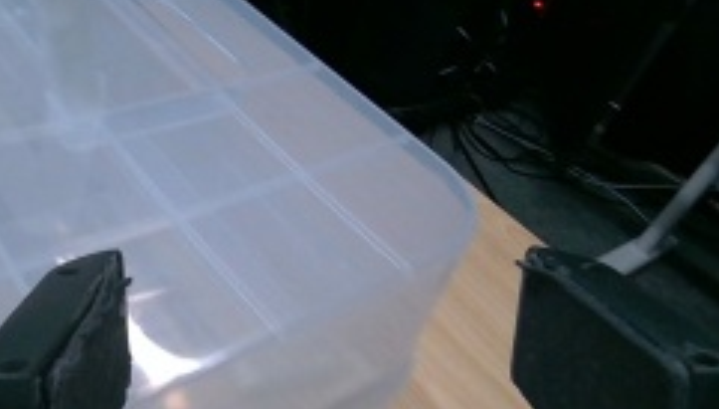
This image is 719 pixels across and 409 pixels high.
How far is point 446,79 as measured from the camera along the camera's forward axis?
1.793 m

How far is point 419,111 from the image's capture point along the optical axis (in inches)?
69.92

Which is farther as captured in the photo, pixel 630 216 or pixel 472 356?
pixel 630 216

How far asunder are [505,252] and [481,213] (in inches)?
1.93

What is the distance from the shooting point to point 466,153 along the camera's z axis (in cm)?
185.8

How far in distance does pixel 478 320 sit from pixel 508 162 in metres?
1.526

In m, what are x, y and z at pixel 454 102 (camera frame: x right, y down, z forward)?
(0.258, -0.279, 1.882)

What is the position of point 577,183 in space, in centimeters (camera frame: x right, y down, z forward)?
(59.8, -5.4, 191.8)

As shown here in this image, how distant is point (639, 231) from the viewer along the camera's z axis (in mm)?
1813

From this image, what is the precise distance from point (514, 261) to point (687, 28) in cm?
163.2

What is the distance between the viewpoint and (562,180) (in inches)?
75.40

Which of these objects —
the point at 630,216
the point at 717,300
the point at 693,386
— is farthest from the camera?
the point at 630,216

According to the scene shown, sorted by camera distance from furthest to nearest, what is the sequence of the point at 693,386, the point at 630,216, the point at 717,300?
the point at 630,216 → the point at 717,300 → the point at 693,386

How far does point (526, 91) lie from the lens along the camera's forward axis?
2146mm

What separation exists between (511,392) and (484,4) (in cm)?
149.9

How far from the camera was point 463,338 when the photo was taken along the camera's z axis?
1.349 ft

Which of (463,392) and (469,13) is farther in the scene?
(469,13)

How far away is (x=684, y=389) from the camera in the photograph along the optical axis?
0.070 m

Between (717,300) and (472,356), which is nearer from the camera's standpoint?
(472,356)

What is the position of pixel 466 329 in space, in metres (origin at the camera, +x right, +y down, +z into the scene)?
(0.066, 0.079, 0.418)

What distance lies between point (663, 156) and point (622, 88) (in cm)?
39.2

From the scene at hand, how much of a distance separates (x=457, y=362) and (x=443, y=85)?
1.468 m

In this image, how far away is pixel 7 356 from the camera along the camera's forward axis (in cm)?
6.5
